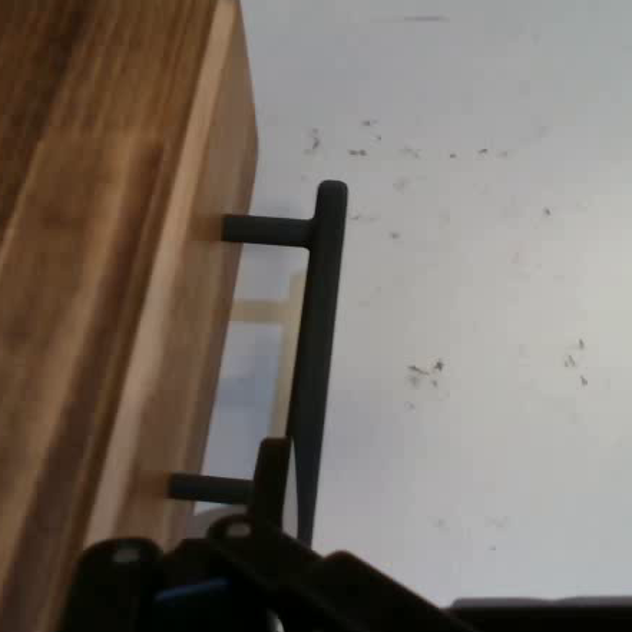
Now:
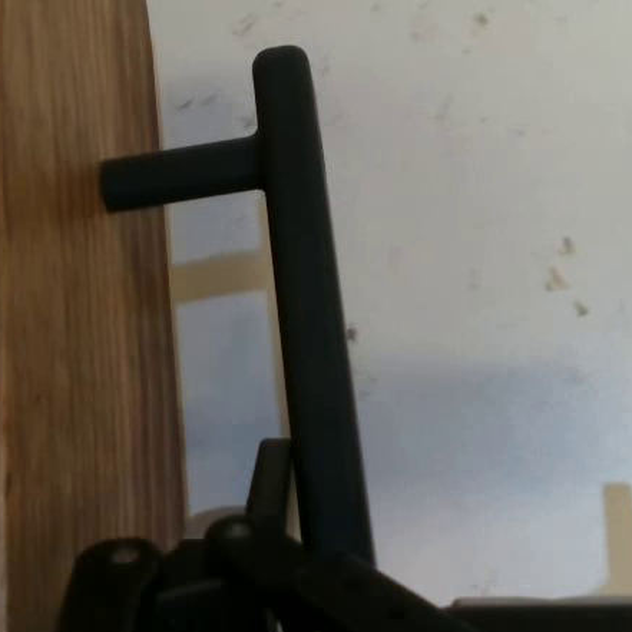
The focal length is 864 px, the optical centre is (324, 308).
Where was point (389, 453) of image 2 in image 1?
[451, 437]
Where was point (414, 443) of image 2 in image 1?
[469, 434]
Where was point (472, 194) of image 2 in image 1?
[527, 304]
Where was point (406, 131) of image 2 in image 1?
[492, 261]
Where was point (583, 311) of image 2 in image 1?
[585, 382]
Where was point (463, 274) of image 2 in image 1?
[515, 347]
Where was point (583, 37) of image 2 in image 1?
[609, 234]
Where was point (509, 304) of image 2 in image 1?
[540, 369]
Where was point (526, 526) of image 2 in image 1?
[530, 494]
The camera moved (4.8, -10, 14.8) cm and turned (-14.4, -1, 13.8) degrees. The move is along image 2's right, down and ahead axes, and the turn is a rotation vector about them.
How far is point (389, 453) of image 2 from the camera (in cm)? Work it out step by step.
Match in image 1: (451, 437)
Lens distortion: small
With the camera's turn undone = (451, 437) rotated by (14.4, 1, -13.8) degrees = (467, 185)
Parallax in y = 185 − 453 = -268 px
Pixels from centre = 185 − 308 = -123 px
Depth = (focal length × move down − pixels from centre × move ahead) / parallax = (864 × (-10) − (-123) × 14.8) / (-268) = (-8640 − (-1820.4)) / (-268) = -6819.6 / (-268) = 25.4 cm
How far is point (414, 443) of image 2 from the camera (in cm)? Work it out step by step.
Match in image 1: (469, 434)
Lens distortion: small
With the camera's turn undone = (469, 434) rotated by (14.4, 1, -13.8) degrees = (484, 177)
Parallax in y = 177 − 443 = -266 px
Pixels from centre = 177 − 308 = -131 px
Depth = (focal length × move down − pixels from centre × move ahead) / parallax = (864 × (-10) − (-131) × 14.8) / (-266) = (-8640 − (-1938.8)) / (-266) = -6701.2 / (-266) = 25.2 cm
